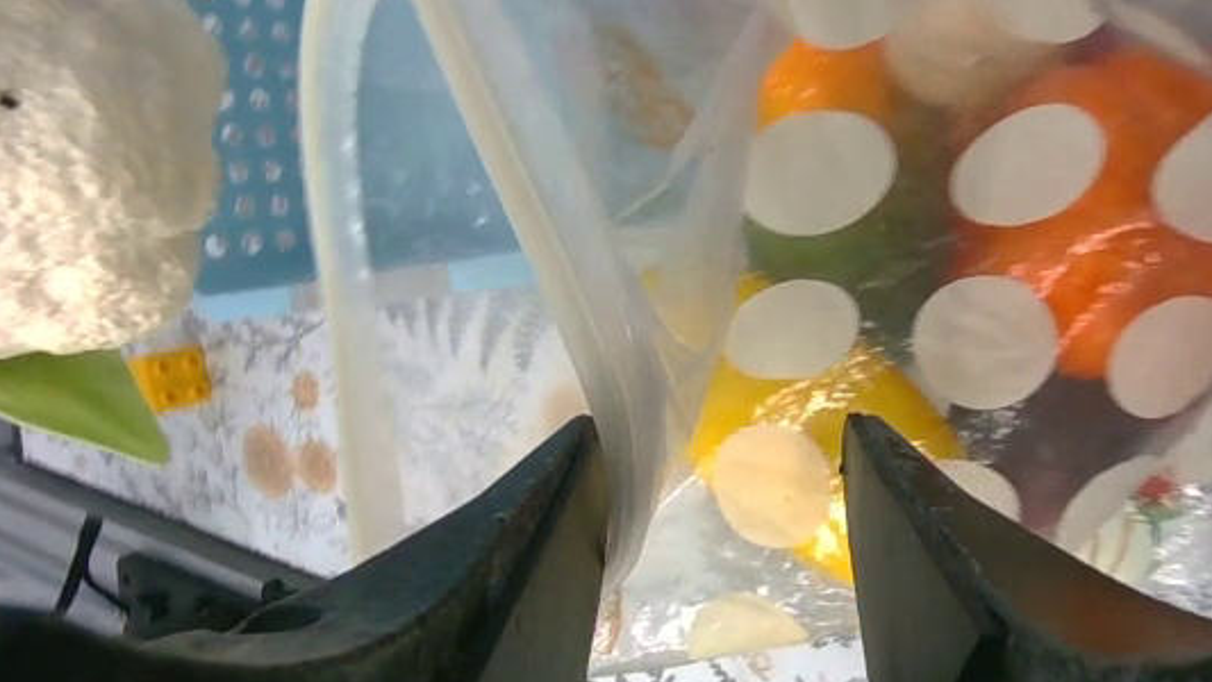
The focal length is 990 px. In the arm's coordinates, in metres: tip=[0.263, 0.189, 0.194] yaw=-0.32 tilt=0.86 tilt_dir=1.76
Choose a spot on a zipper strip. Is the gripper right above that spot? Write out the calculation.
Zipper strip: pixel (353, 171)
Where the gripper would land: (895, 358)
Error right in the image ≈ -0.138 m
Error up in the image ≈ 0.041 m
Image right, in the arm's axes = (cos(yaw), sin(yaw)) = (cos(-0.32), sin(-0.32)) = (0.949, -0.315)
Image up, in the arm's axes = (-sin(yaw), cos(yaw)) = (0.315, 0.949)
Move = error right × image right + error up × image up = -0.138 × (0.949, -0.315) + 0.041 × (0.315, 0.949) = (-0.118, 0.082) m
Goal = tip + move = (0.263, 0.189) + (-0.118, 0.082) = (0.145, 0.271) m
Distance to move = √((-0.118)² + 0.082²) = 0.144 m
Lined up (within 0.02 m)? 0.144 ≥ 0.02, so no
